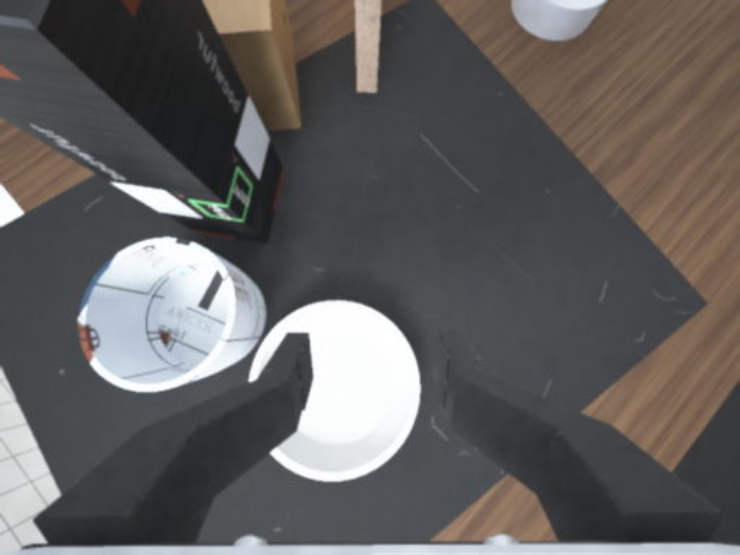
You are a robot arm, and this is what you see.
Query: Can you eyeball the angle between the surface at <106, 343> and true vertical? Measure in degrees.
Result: 1°
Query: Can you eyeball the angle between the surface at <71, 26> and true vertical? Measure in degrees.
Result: 0°
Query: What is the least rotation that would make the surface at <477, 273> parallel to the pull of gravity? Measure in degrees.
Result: 90°
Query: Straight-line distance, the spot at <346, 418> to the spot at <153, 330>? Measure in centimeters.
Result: 10.3cm
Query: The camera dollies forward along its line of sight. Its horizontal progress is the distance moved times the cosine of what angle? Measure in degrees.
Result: 79°
